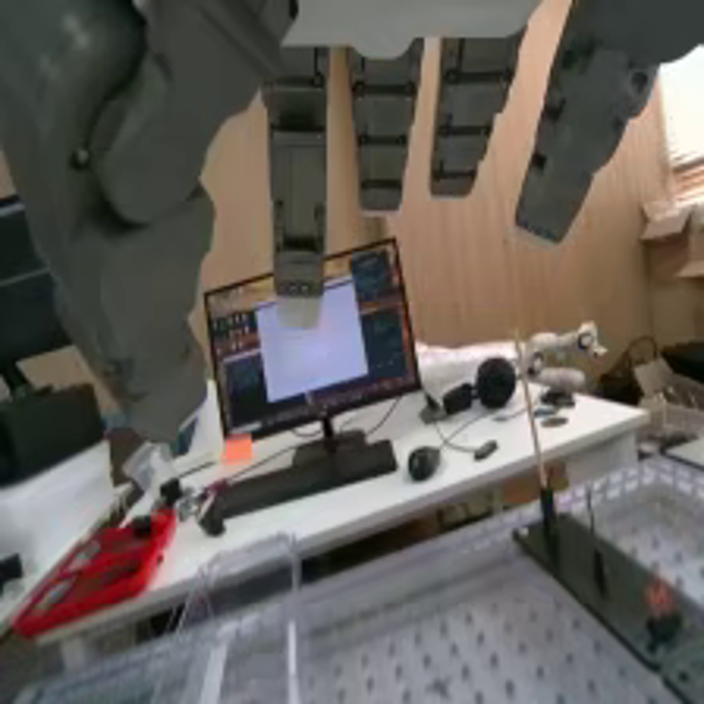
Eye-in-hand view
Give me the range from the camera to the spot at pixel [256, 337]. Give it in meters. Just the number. 1.144
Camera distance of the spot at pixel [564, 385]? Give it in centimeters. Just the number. 261.2
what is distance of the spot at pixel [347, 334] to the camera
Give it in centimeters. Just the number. 114.4
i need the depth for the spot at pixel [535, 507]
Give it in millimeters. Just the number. 521
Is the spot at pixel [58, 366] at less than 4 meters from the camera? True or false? True
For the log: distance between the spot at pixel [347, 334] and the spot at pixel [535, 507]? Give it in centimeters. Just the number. 69.1
